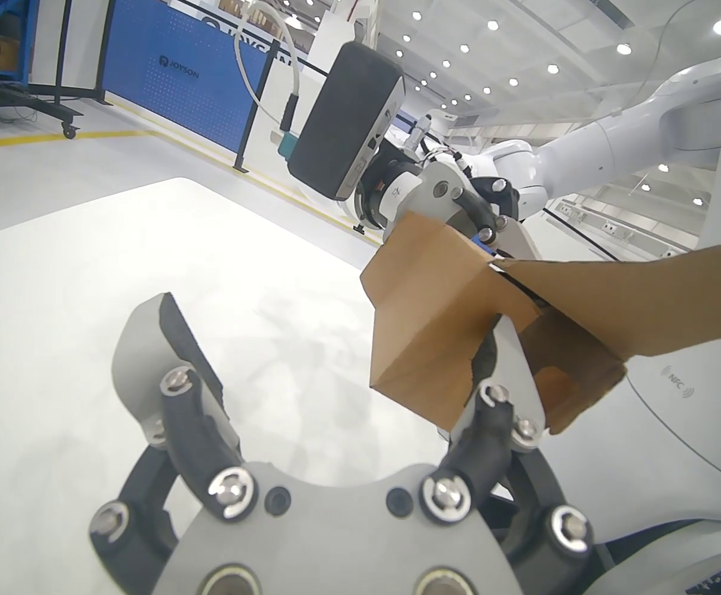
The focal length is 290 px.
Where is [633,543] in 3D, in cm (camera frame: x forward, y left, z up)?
(30.3, -31.7, -28.2)

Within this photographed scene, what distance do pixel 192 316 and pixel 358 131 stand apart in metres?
0.30

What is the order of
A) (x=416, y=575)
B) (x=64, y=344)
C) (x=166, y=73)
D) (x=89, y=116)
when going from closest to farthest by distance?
1. (x=416, y=575)
2. (x=64, y=344)
3. (x=89, y=116)
4. (x=166, y=73)

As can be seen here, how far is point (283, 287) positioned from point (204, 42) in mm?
3178

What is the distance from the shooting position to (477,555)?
0.166ft

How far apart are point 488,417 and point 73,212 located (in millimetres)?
526

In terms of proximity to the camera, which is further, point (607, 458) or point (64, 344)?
point (607, 458)

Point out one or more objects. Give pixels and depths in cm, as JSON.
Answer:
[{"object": "table", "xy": [95, 249], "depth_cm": 32.3}]

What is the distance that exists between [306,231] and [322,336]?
2207 millimetres

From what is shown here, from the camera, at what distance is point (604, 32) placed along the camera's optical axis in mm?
3390

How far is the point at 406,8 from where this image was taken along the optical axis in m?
4.75

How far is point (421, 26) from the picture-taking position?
501.9 centimetres

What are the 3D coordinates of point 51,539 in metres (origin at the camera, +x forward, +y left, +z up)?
(0.133, 0.181, -0.143)

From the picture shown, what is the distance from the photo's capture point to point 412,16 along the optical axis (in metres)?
4.88

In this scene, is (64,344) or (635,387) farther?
(635,387)

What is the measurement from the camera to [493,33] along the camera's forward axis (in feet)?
14.48

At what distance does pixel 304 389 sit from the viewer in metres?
0.34

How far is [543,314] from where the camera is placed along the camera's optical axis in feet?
0.40
